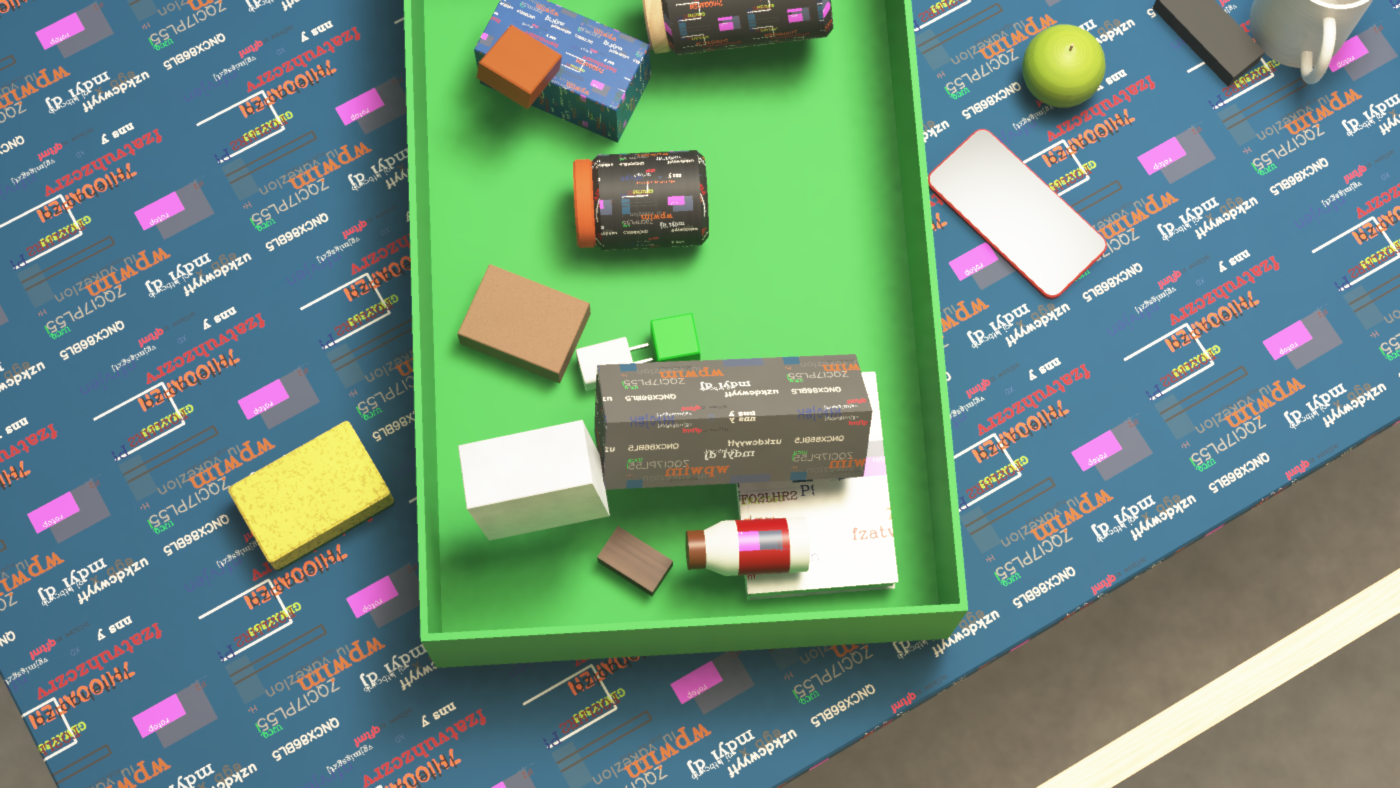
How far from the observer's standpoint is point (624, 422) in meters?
1.678

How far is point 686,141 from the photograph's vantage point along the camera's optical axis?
6.198ft

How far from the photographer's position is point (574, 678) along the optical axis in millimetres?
1767

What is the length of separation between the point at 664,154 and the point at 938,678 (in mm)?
467

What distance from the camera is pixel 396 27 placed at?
1.917 m

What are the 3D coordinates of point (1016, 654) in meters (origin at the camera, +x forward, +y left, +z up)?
(2.522, -0.351, -0.289)

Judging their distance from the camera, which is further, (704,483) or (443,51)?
(443,51)

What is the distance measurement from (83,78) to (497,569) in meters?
0.548

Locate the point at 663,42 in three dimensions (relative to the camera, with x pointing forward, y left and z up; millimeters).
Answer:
(1834, 29, 284)

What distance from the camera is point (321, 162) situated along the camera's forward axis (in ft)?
6.174

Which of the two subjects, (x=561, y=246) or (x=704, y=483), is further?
(x=561, y=246)

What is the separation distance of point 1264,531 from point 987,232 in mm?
856

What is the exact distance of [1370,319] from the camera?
1859mm

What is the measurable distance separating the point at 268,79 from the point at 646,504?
1.588 feet

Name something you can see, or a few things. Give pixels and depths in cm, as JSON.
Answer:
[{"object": "mug", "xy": [1304, 31], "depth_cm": 185.8}, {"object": "bottle", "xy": [750, 547], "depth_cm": 172.3}]

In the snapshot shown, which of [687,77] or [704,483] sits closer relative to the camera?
[704,483]

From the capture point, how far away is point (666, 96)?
74.80 inches

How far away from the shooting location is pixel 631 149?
6.189 feet
